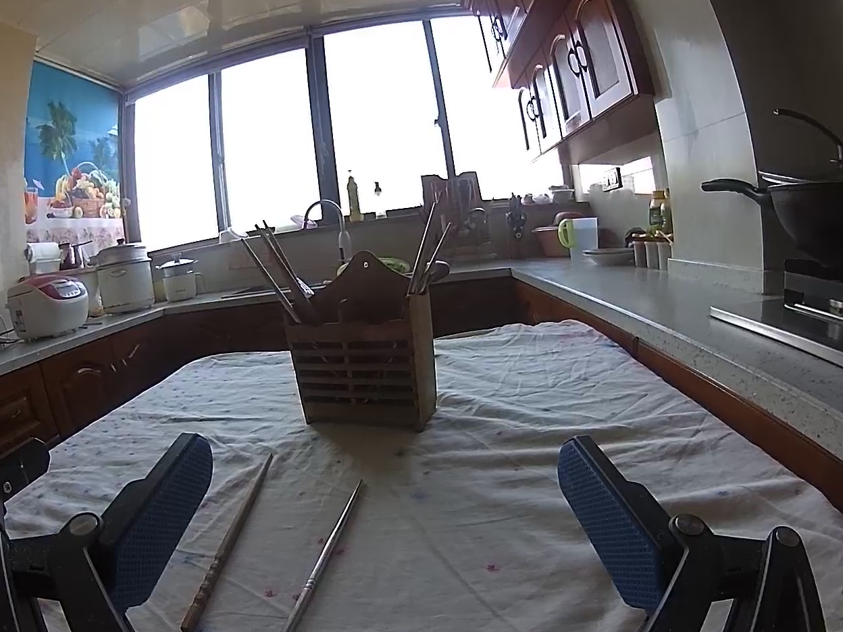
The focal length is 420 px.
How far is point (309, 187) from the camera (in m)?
2.038
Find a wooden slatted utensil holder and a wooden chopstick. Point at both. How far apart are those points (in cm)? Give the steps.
Wooden slatted utensil holder: at (364, 365), depth: about 39.6 cm
Wooden chopstick: at (221, 557), depth: about 21.8 cm
Offset across the image: about 13.6 cm
Depth offset = 39.6 - 21.8 = 17.8 cm
Straight-line distance = sqrt(offset across the image^2 + depth offset^2) = sqrt(13.6^2 + 17.8^2) = 22.4 cm
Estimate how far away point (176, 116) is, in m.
2.035
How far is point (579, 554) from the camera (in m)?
0.187
